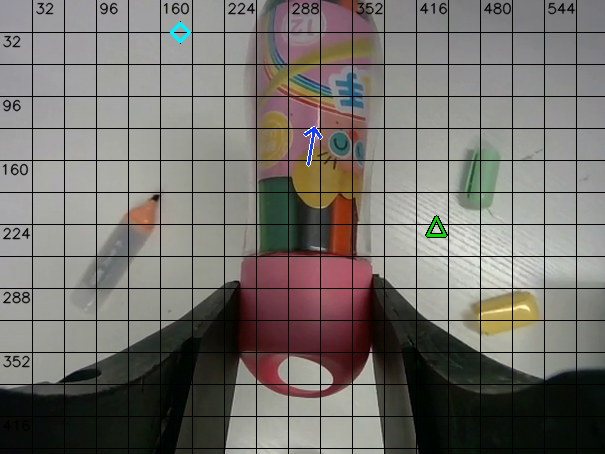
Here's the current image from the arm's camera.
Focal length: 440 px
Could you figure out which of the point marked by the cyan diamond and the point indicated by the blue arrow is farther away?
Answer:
point marked by the cyan diamond
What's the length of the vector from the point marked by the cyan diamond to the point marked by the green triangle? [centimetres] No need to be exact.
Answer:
26
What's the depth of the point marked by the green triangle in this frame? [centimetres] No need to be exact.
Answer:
33
